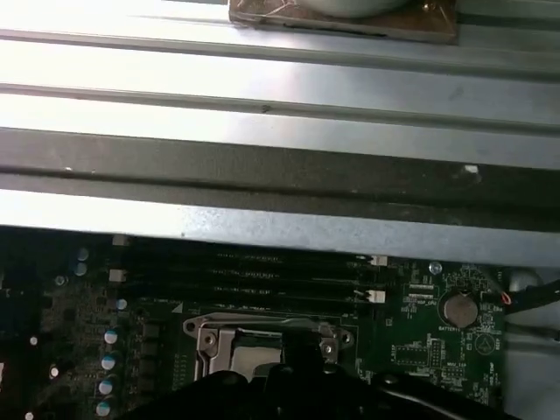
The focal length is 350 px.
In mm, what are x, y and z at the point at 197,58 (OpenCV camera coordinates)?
(-58, -111, 247)

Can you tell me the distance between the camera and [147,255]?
21.0 centimetres

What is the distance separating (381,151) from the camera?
9.44 inches

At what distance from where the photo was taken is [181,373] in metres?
0.206

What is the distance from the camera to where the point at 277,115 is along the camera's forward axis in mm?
247

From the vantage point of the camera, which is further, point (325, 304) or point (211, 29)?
point (211, 29)

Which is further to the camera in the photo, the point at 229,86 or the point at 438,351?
the point at 229,86

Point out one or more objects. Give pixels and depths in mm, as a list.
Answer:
- socket (253, 345): 202 mm

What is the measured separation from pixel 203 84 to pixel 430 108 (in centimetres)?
16.1

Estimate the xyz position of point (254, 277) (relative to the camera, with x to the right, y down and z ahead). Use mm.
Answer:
(-14, 39, 210)

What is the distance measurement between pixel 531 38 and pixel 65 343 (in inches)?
14.82

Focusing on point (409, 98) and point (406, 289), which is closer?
point (406, 289)

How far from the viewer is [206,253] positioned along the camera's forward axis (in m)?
0.212

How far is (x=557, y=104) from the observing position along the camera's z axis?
0.799 ft

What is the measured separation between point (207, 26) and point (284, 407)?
249 millimetres

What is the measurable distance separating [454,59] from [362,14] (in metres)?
0.074

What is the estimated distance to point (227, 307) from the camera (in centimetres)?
21.0

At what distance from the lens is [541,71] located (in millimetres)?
247
